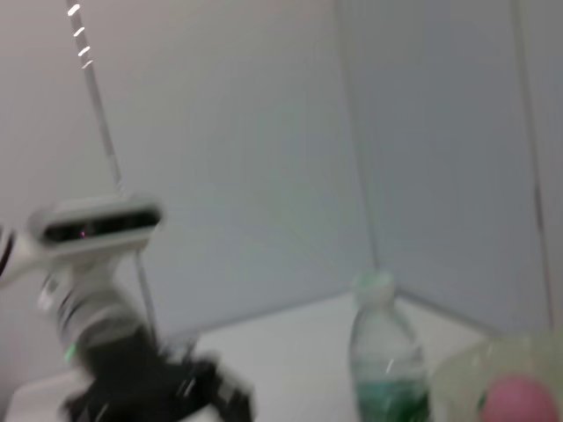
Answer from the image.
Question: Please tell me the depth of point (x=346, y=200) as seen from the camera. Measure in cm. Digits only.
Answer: 93.5

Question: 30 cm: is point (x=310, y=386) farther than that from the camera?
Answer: yes

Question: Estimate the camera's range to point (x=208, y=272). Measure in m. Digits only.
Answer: 0.863

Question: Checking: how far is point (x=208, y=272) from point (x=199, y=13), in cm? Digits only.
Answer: 40.3

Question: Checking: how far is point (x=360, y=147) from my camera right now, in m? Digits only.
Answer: 0.902

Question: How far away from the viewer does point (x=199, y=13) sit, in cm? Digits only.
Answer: 81.4

